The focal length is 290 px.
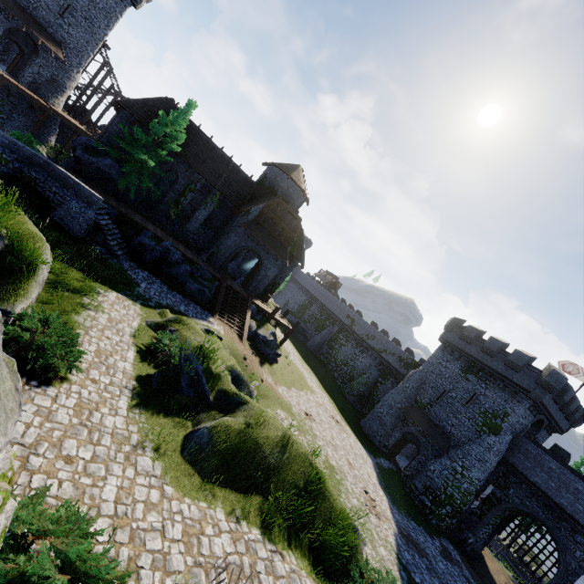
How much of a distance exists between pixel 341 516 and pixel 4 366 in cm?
1083

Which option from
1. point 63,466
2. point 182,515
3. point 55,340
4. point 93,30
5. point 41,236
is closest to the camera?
point 63,466

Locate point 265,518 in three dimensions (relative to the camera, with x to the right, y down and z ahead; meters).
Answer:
(-0.75, 6.28, 8.09)

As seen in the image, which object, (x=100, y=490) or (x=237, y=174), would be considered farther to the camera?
(x=237, y=174)

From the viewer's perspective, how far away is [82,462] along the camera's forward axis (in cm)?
606

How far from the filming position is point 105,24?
30.7 m

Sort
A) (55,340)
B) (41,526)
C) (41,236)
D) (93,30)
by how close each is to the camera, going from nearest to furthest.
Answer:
(41,526) < (55,340) < (41,236) < (93,30)

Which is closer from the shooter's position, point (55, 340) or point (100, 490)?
point (100, 490)

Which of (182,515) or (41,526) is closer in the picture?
(41,526)

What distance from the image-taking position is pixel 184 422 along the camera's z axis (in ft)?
30.6

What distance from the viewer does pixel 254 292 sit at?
1172 inches

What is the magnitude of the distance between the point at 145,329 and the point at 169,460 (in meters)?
7.19

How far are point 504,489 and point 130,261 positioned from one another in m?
36.6

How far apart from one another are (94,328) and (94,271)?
596 centimetres

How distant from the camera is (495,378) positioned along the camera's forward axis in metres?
28.3

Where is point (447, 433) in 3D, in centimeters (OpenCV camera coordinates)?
(1537, 1402, 2884)

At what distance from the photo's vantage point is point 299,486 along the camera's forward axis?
9586mm

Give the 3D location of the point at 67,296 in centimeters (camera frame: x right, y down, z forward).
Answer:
(-888, 16, 1158)

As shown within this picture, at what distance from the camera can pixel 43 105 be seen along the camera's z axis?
28891 mm

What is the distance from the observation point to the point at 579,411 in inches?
1117

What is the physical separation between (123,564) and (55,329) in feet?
18.7

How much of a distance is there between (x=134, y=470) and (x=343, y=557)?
23.6ft

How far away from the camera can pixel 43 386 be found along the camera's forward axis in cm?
698
